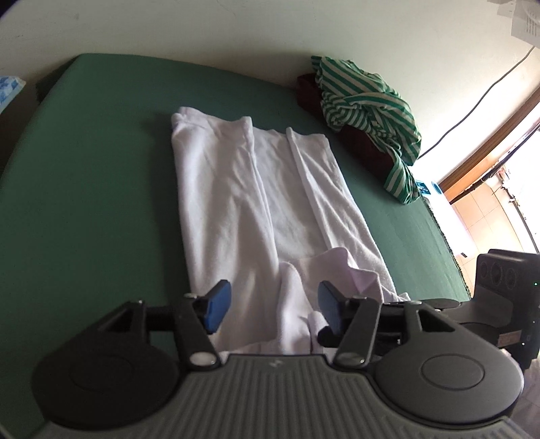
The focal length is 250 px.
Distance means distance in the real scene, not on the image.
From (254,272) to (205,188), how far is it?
3.89 inches

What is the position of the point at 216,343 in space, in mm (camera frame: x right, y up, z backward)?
(-45, -87, -167)

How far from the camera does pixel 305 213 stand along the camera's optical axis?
0.30 m

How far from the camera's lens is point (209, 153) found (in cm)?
27.6

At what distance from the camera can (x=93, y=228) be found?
0.558ft

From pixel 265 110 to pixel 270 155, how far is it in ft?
0.41

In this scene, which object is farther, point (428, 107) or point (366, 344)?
point (428, 107)

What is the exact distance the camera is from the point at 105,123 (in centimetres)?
22.8

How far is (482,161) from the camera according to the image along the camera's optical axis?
1.12m

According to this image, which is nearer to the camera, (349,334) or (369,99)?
(349,334)

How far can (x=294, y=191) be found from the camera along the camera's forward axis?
315 mm

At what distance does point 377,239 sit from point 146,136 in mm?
340

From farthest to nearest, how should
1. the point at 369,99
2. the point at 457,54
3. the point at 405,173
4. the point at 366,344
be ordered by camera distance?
the point at 457,54 > the point at 405,173 > the point at 369,99 > the point at 366,344

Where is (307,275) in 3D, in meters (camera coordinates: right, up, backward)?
(0.030, -0.051, -0.251)

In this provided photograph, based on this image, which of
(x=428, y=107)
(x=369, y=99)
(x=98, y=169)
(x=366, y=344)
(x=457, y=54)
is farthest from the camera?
(x=428, y=107)

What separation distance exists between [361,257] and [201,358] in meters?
0.26

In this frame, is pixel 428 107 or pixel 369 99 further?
pixel 428 107

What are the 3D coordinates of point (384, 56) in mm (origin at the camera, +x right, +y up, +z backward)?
(272, 430, -498)

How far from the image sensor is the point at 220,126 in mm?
308

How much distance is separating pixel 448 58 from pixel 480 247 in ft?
8.13

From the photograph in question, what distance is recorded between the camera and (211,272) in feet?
0.65

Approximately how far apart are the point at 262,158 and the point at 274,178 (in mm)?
35

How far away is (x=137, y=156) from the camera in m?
0.23
